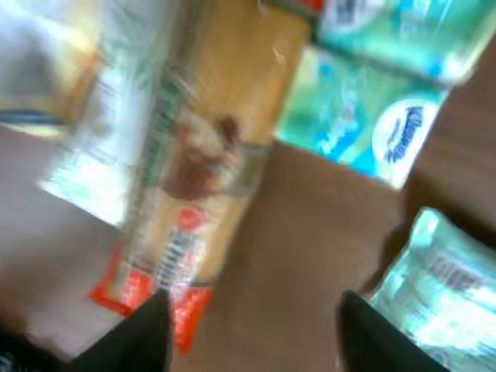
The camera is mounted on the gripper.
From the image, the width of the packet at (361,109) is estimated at 0.05 m.
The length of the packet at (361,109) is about 0.07 m.
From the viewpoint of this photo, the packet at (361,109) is 0.17 m away.
